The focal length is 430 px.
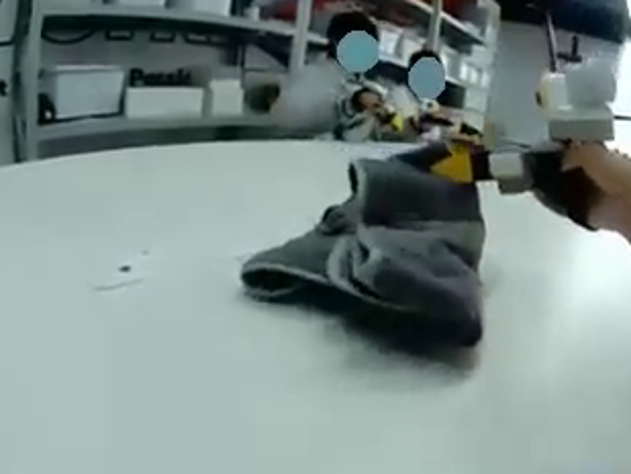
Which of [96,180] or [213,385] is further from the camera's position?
[96,180]

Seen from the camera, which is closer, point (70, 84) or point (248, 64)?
point (70, 84)

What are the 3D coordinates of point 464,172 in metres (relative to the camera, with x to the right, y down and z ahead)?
(0.131, -0.059, 0.364)

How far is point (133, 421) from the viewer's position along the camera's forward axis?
18.1cm

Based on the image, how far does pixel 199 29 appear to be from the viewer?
251.3 centimetres

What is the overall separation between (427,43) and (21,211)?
3609 mm

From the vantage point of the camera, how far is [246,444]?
182 millimetres

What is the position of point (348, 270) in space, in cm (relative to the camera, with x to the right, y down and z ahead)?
(2.3, 2.3, 30.2)

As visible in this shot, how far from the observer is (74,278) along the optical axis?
0.31 meters

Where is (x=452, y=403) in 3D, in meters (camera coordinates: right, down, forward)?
(0.081, 0.094, 0.229)

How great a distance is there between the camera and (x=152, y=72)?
2485 millimetres

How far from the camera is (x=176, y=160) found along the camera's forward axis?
0.80 meters

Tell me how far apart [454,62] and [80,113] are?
3300 millimetres

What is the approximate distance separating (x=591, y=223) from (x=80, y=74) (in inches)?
86.26

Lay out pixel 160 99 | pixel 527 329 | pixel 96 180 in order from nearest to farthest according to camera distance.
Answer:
pixel 527 329 → pixel 96 180 → pixel 160 99

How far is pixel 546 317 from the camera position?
35.6 cm

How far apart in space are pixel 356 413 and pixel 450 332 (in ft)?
0.39

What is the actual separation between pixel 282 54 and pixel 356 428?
3251 millimetres

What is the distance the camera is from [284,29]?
7.681 ft

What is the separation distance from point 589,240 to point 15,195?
0.96 meters

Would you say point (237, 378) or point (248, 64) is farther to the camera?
point (248, 64)

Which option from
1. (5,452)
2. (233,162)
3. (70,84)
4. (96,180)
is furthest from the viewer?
(70,84)

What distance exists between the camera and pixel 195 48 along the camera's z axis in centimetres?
263.8
